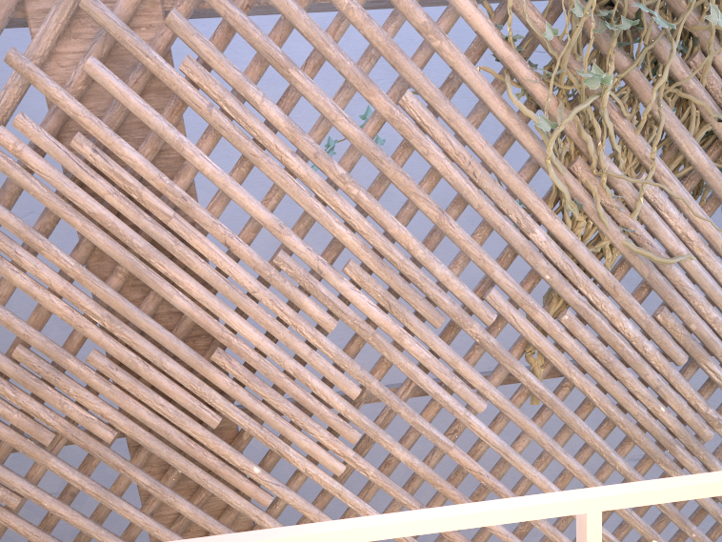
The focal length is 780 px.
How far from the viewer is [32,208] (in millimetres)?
3184

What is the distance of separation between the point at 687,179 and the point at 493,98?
1.70ft

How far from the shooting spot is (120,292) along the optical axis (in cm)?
178

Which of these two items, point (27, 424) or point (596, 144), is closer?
point (27, 424)

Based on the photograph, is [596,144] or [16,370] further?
[596,144]

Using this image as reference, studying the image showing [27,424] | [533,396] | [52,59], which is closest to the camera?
[27,424]

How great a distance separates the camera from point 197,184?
127 inches

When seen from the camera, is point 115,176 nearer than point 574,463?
Yes

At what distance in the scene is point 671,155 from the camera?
6.46 feet

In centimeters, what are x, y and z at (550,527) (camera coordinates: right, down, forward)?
(47, 60, 187)

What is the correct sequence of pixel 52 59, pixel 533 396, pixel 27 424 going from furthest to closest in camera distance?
pixel 533 396 > pixel 52 59 > pixel 27 424

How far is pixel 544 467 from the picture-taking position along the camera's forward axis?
1927 mm

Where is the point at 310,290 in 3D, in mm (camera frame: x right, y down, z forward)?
(-107, 42, 1767)

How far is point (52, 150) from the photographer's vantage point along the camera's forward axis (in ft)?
5.51

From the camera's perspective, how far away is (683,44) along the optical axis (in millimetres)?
1926

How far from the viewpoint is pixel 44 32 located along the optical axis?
1740mm

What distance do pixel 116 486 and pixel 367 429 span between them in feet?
1.89

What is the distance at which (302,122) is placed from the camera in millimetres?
3251

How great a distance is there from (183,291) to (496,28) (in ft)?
2.67

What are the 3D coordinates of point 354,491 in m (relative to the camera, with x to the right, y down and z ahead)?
(-0.03, 0.89, 3.28)

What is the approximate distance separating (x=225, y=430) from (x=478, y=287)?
662mm

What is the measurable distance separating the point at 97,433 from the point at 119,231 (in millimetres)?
400

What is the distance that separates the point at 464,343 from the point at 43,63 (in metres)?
1.95
